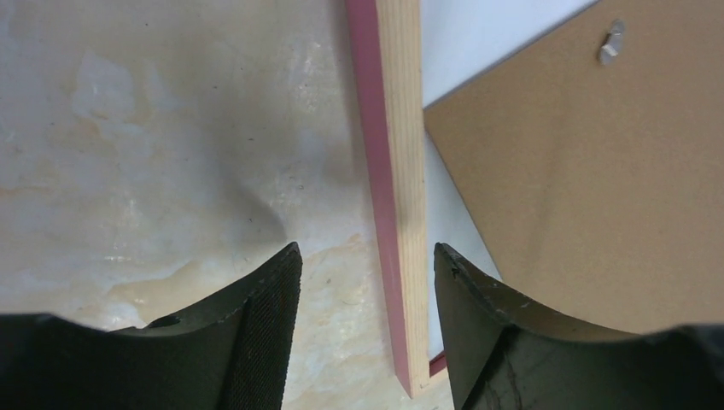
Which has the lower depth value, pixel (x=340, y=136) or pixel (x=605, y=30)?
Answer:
Pixel (x=340, y=136)
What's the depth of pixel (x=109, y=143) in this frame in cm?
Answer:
10.7 cm
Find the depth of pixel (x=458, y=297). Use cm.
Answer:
10.7 cm
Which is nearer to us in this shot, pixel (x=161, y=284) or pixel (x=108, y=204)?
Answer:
Pixel (x=108, y=204)
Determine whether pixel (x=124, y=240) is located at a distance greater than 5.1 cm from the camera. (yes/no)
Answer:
Yes
